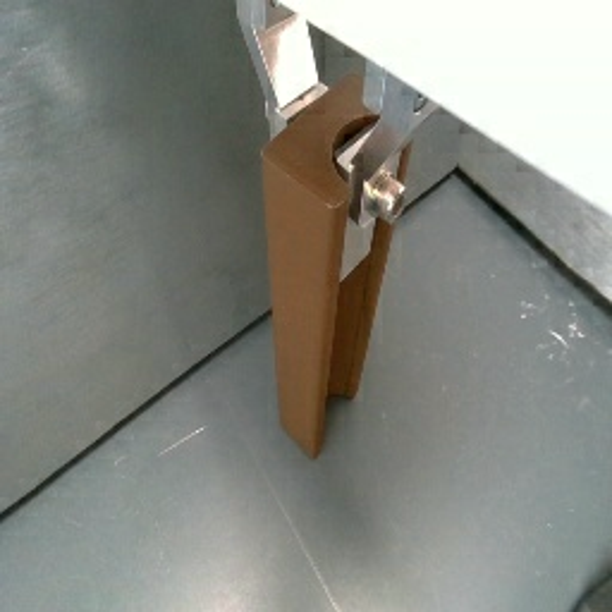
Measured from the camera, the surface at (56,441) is 8.2 inches away.
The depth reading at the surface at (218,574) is 7.7 inches.
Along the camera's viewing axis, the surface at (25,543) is 7.9 inches out.
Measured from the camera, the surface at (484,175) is 12.5 inches away.
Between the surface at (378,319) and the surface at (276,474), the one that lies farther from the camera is the surface at (378,319).
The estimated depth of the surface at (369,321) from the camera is 7.9 inches.
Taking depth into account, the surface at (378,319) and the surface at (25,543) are 9.2 inches apart.
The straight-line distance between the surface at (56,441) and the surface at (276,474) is 4.9 inches.
